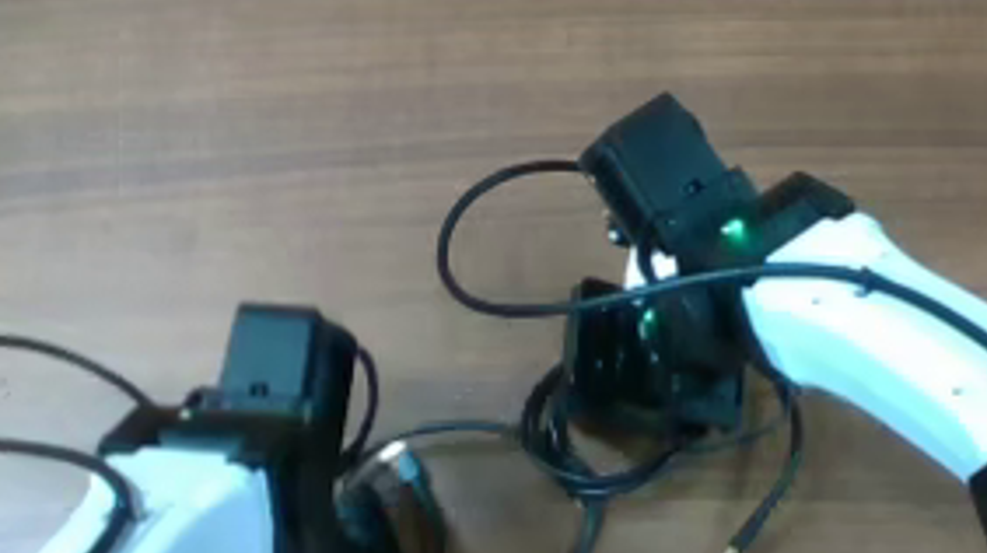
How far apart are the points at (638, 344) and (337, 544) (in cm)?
18.2
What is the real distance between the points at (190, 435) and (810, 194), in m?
0.277
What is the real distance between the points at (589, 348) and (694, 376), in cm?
6.2
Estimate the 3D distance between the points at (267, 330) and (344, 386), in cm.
4.9
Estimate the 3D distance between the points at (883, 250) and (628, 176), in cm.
16.7
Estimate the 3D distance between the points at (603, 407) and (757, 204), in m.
0.179
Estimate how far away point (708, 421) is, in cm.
85.5
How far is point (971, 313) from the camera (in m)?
0.590
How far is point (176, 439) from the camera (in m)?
0.632
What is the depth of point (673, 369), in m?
0.808
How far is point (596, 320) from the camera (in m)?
0.840
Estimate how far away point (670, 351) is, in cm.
80.0
